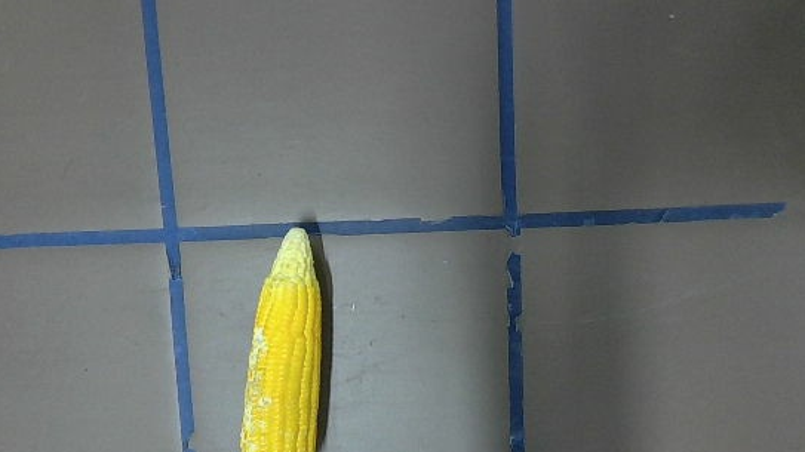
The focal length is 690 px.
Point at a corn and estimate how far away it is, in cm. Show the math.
Pixel: (282, 393)
Edges: (250, 361), (319, 366)
Apparent span = √((319 − 250)² + (366 − 361)²) = 69 px
Physical span ≈ 4.6 cm
Distance from the camera = focal length × physical span / apparent span = 690 × 4.6 / 69 = 46.0 cm
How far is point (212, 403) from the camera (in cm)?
50.2
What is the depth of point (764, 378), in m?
0.48
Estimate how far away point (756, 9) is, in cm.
44.8
